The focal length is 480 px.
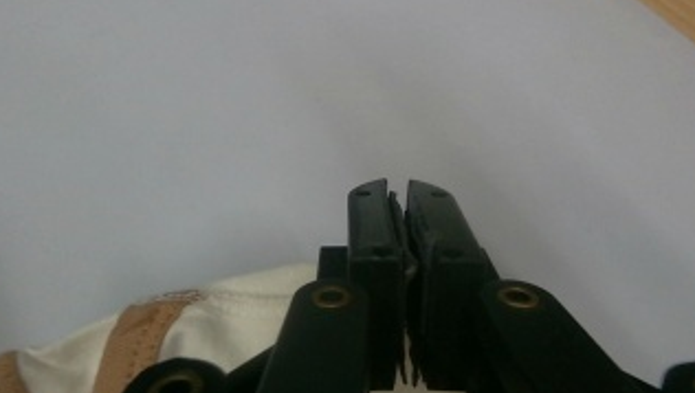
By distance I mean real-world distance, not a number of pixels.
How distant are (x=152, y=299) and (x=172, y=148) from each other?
0.061 metres

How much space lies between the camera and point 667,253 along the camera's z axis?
0.513 feet

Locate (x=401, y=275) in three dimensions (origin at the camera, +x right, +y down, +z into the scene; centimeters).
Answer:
(0.9, 1.4, 8.2)

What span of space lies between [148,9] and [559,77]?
0.178 meters

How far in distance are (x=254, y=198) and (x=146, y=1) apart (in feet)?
0.376

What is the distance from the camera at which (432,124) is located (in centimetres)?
18.2

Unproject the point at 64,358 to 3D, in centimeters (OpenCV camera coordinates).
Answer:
(-7.9, 4.6, 13.3)

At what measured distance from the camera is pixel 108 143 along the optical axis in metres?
0.180

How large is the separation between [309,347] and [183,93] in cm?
15.3

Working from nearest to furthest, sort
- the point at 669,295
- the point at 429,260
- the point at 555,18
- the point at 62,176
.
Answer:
the point at 429,260 → the point at 669,295 → the point at 62,176 → the point at 555,18

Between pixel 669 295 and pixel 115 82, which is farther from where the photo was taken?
pixel 115 82

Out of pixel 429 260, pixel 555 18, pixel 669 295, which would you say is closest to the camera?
pixel 429 260

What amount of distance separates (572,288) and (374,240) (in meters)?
0.096

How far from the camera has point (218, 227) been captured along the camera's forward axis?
6.45 inches

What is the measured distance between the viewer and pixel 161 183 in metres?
0.172

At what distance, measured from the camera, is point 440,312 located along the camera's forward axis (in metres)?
0.079

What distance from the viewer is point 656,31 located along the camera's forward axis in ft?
0.662

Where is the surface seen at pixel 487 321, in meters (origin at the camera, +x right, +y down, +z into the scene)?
(0.020, 0.018, 0.070)

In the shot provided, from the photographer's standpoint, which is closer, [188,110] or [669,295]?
[669,295]

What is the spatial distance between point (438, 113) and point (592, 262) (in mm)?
76

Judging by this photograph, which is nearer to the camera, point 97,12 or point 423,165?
point 423,165

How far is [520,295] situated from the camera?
2.92 inches

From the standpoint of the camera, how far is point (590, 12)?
0.207 meters
